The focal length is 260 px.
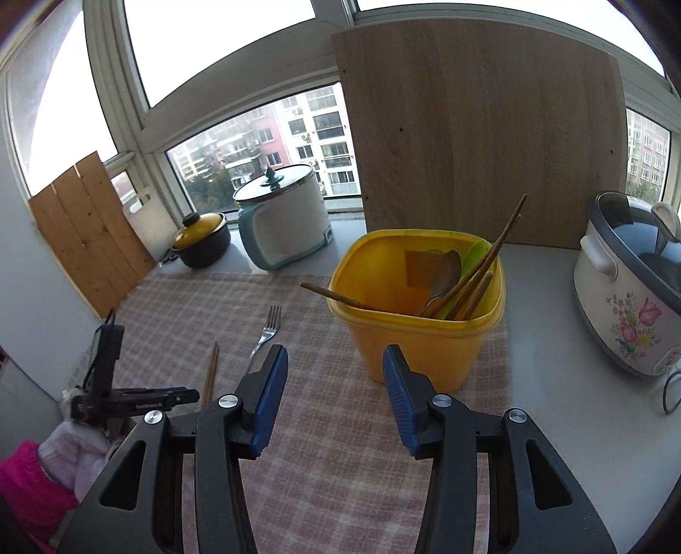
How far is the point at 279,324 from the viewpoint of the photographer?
39.7cm

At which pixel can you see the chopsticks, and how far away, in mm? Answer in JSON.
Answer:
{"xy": [212, 371], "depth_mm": 353}

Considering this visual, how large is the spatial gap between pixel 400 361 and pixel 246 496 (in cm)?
26.1

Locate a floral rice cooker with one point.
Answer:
[630,290]

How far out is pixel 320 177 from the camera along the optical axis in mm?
620

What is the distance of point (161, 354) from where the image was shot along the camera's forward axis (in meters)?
0.405

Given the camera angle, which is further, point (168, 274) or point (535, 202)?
point (168, 274)

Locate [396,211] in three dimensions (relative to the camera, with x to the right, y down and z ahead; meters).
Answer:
(0.113, -0.134, 0.465)

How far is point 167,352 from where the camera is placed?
40.6cm

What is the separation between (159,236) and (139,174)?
234 mm

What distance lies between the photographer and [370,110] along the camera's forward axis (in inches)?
14.60

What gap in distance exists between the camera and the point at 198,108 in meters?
0.479

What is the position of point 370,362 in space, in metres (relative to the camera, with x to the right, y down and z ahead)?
(0.036, 0.080, 0.255)

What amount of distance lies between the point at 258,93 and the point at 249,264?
386 mm

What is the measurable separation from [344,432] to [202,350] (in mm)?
277

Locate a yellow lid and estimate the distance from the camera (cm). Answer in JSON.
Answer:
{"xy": [201, 226], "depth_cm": 57.0}

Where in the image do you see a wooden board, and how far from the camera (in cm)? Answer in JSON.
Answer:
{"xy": [477, 128], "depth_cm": 32.2}

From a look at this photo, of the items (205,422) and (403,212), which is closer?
(205,422)

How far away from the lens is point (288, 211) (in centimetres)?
44.7

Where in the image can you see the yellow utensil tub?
(415, 304)

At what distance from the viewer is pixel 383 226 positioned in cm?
49.2

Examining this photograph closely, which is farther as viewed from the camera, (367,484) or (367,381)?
(367,381)
